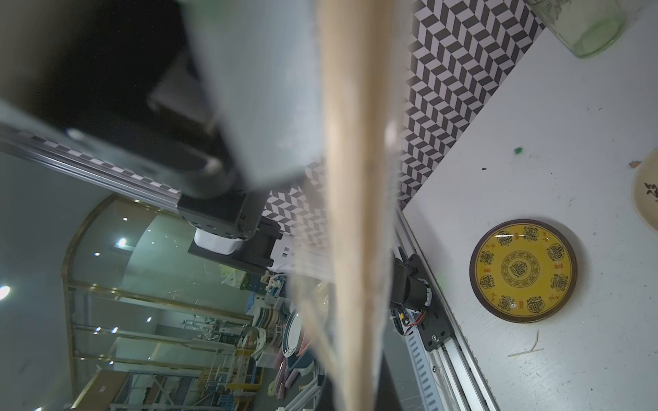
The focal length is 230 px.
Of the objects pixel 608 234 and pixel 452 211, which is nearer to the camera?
pixel 608 234

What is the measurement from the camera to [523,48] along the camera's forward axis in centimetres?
50.9

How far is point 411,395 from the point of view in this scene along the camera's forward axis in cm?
44.2

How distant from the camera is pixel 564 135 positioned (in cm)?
36.9

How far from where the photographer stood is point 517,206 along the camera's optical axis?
0.39m

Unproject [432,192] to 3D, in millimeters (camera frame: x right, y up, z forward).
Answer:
(217, 53, 583)

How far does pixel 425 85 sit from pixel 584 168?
0.34m

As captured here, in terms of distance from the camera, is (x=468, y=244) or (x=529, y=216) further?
(x=468, y=244)

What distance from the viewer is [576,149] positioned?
1.145 ft

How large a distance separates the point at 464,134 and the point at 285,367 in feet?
2.02

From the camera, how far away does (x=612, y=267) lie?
0.27m

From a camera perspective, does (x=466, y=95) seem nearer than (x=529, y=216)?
No

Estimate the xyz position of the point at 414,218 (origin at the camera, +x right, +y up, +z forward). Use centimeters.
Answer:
(17.8, -0.8, 60.8)

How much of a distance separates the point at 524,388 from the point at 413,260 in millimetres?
274

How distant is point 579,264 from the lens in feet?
0.98

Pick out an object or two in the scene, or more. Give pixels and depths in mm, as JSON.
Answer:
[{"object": "yellow patterned plate", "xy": [523, 270], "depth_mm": 348}]

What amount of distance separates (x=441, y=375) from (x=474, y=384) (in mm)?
378

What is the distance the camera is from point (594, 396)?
25.0 centimetres
